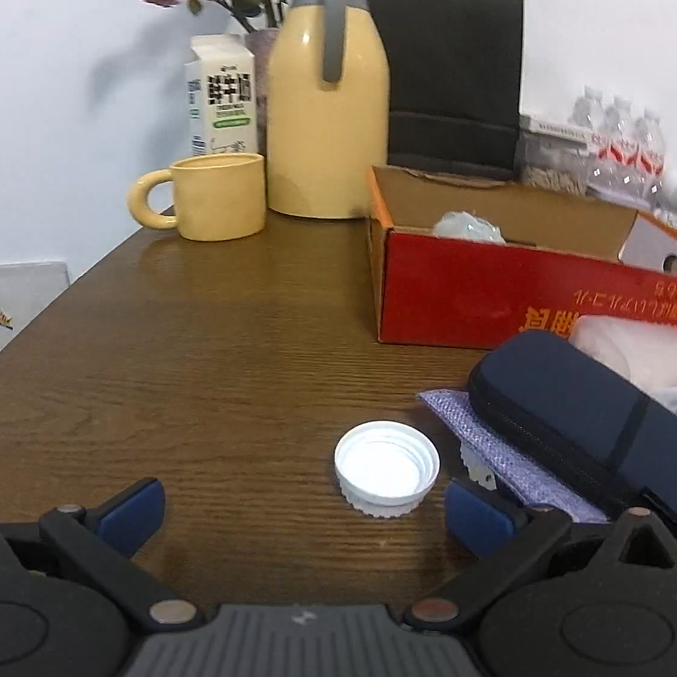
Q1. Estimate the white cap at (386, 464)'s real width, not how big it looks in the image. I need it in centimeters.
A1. 4.0 cm

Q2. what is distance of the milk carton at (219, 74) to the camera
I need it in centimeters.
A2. 45.7 cm

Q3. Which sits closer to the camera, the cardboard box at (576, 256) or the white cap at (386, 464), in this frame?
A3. The white cap

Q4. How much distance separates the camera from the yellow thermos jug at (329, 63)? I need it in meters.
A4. 0.356 m

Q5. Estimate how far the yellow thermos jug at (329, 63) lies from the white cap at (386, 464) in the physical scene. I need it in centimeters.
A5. 38.0 cm

